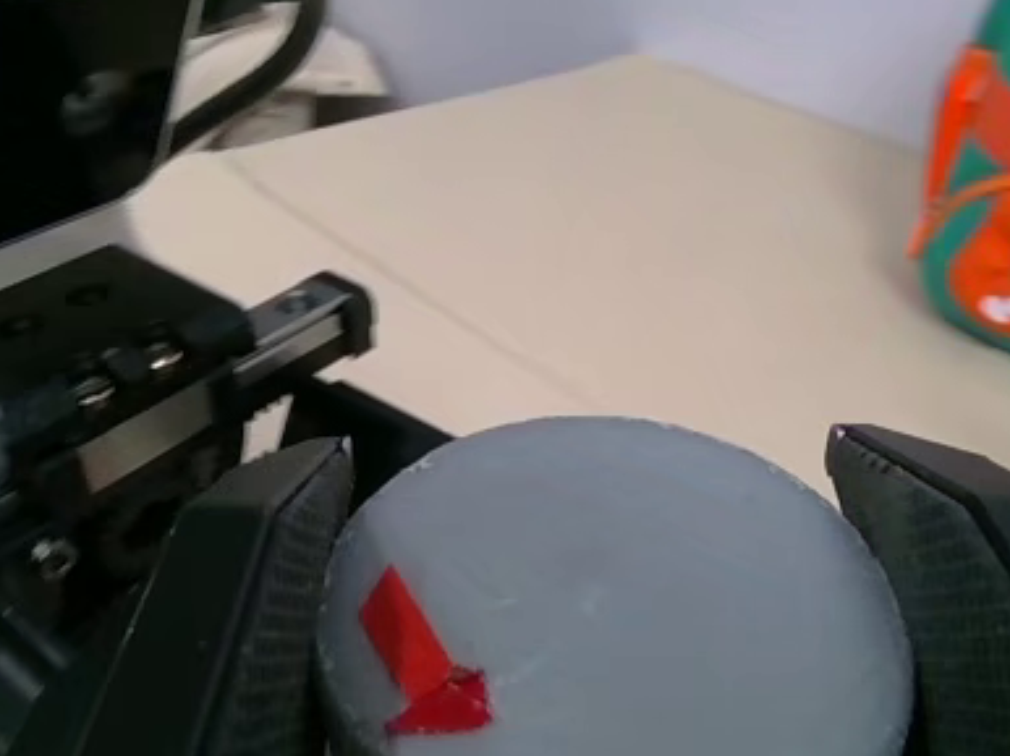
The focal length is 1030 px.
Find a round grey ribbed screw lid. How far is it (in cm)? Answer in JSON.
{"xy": [618, 665], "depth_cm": 7.7}
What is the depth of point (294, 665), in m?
0.078
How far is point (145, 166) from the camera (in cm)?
13.8
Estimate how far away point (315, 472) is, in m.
0.090
